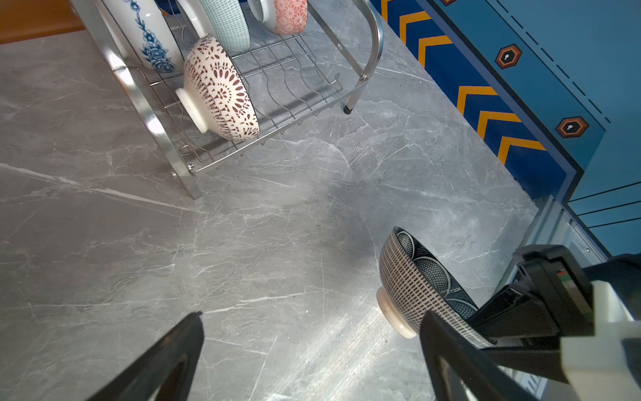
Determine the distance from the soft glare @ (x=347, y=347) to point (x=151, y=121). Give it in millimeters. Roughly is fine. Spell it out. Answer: Three hundred twenty-nine millimetres
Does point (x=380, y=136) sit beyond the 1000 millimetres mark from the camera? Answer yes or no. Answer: No
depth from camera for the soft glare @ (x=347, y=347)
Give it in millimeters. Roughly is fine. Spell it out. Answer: Three hundred two millimetres
